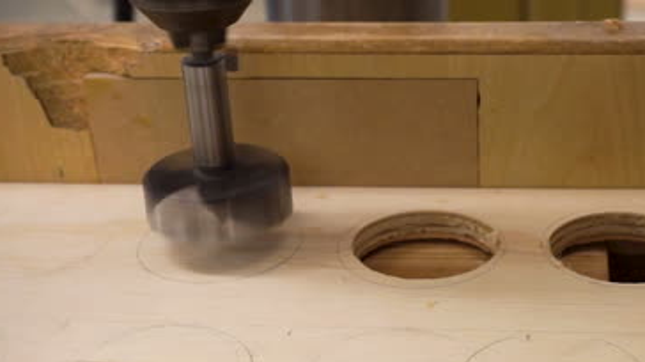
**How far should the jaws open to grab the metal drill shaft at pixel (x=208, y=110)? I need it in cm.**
1.7cm

